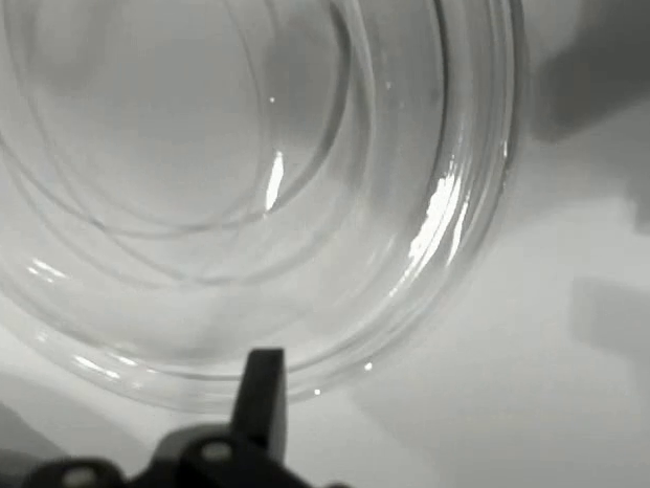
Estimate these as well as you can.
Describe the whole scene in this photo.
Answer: A large, clear, round glass-like object fills the upper left of a black-and-white view, resting on a pale surface. Dark gripper parts reach in from the bottom edge, and soft grey shadows fall on the right side.
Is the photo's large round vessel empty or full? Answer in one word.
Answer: Empty
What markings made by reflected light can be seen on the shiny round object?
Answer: Bright white streaks and spots
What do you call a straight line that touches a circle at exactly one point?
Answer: A straight line that touches a circle at exactly one point is called a tangent.
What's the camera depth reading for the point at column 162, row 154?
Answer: 10.9 inches
